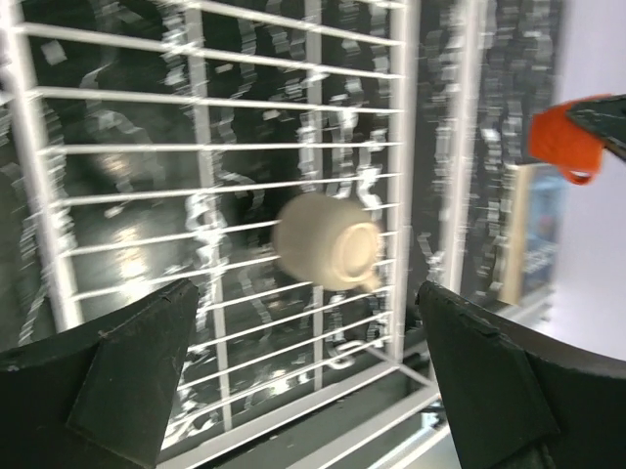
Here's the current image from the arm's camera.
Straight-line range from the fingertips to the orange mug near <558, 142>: 283 mm.
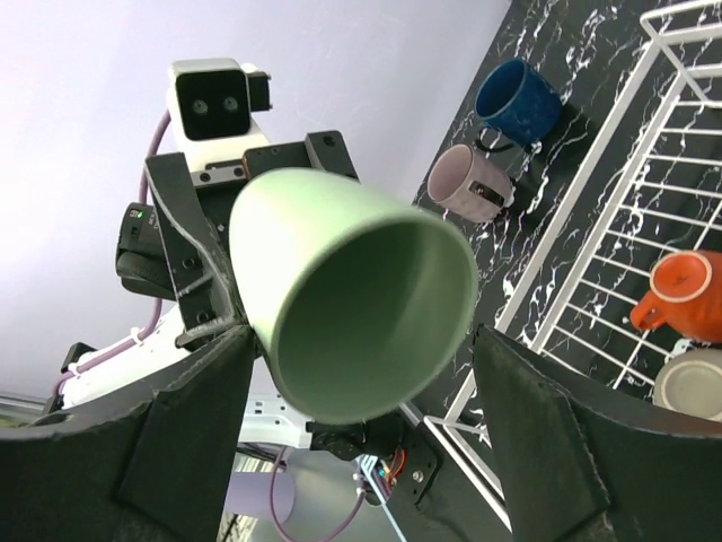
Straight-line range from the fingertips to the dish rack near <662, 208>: 418 mm.
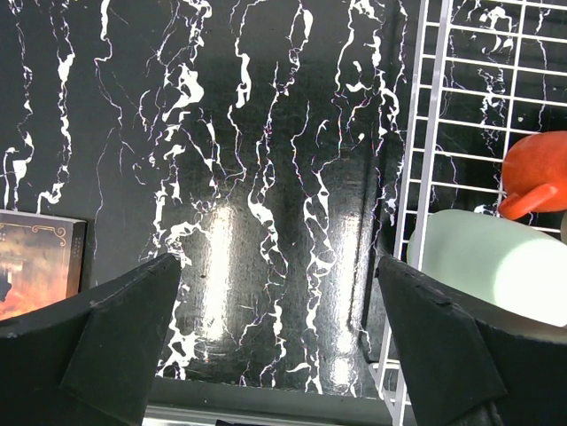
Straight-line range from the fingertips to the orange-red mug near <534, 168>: 226 mm.
